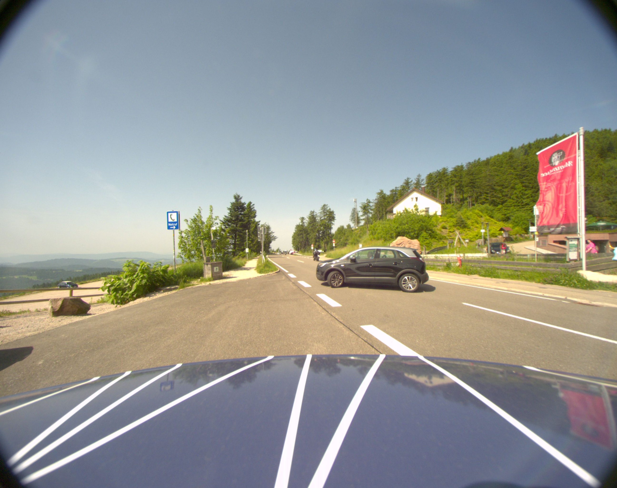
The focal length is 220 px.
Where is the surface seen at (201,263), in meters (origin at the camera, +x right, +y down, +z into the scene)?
(-6.78, 1.06, 13.65)

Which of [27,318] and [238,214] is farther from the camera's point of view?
[238,214]

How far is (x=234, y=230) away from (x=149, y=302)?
1148 inches

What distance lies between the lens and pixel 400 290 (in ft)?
28.0

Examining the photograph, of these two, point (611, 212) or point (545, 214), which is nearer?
point (545, 214)

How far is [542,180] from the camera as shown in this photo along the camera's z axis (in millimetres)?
9900

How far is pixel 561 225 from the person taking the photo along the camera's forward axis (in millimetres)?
9270

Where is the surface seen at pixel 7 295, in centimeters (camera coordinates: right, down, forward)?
(-1160, 187, 830)

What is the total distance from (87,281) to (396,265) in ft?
245

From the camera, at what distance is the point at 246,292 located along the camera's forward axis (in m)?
8.11

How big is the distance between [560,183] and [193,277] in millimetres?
17919

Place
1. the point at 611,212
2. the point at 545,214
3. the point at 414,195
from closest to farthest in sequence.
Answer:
the point at 545,214 < the point at 414,195 < the point at 611,212

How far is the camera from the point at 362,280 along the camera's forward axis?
787 cm

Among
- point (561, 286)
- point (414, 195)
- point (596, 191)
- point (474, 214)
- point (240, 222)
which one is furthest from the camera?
point (596, 191)

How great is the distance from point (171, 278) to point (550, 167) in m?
17.6

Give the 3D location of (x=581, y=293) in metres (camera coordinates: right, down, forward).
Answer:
(9.46, 1.64, 7.54)

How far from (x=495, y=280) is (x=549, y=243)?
21369mm

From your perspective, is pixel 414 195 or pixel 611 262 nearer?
pixel 611 262

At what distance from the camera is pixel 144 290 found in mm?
8425

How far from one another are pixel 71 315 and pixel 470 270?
18.0m

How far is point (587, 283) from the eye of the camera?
7.72 metres

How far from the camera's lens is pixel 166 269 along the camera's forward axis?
9.42 meters

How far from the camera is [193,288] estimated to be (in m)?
9.44
